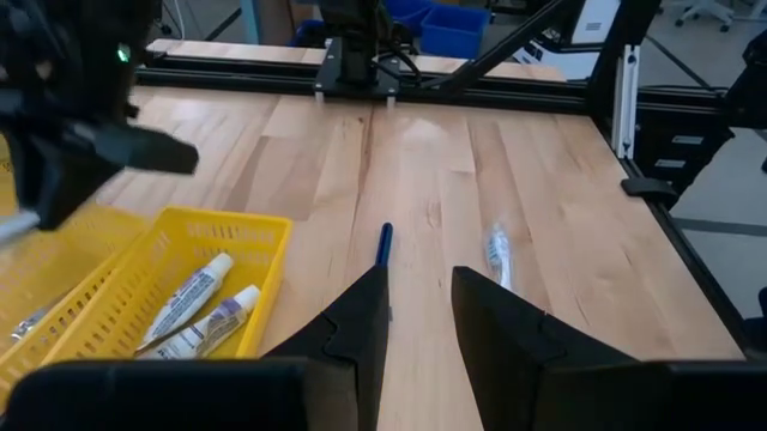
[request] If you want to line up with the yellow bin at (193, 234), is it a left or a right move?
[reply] left
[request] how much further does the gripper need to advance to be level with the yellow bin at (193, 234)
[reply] 21.1 cm
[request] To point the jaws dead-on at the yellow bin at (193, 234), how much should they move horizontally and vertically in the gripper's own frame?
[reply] 17.7 cm left and 7.0 cm down
